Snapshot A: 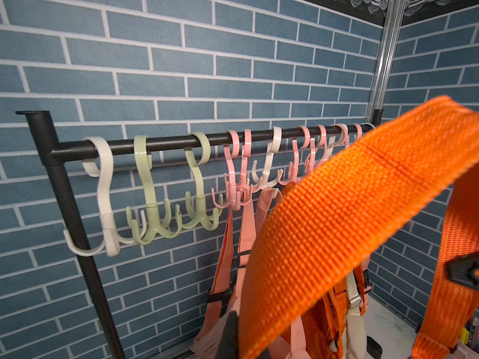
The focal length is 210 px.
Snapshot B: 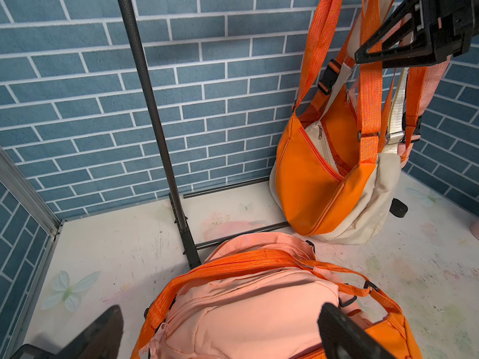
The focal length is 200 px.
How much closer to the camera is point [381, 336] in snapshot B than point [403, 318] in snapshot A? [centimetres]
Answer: 49.3 cm.
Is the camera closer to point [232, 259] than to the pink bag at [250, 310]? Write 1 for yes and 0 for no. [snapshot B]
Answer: 0
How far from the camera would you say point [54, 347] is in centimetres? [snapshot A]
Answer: 46.7 cm.
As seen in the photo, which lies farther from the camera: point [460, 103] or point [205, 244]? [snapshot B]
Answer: Point [460, 103].
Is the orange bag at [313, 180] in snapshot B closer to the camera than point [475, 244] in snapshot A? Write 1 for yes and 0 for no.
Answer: 0
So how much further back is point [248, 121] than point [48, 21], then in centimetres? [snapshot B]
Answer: 27.7 cm.
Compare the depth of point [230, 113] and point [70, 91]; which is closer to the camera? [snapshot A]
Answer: Point [70, 91].
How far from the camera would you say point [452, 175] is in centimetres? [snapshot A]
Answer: 6.0 cm.
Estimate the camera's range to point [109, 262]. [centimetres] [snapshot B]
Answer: 44.5 cm.
